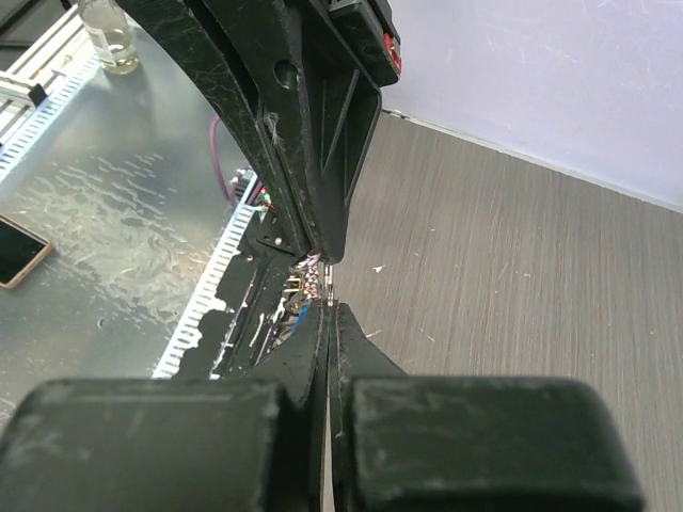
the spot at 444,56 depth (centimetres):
72
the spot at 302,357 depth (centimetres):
9
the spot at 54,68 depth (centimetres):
72
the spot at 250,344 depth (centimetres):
56
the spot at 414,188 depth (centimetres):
72
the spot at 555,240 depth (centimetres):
71
